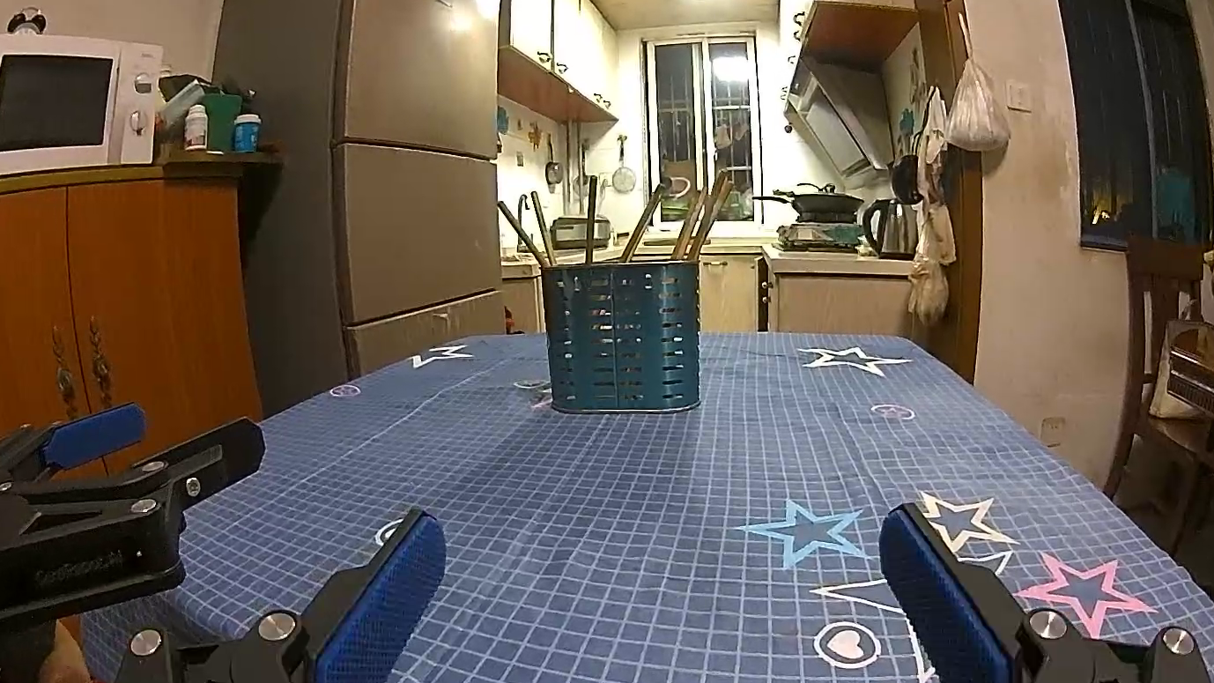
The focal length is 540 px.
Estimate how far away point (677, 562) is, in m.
0.27
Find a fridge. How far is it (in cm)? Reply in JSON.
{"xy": [361, 40], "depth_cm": 80.1}
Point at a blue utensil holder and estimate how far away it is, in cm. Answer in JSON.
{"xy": [620, 326], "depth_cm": 49.7}
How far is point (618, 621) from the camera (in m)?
0.22
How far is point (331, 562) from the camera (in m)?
0.25
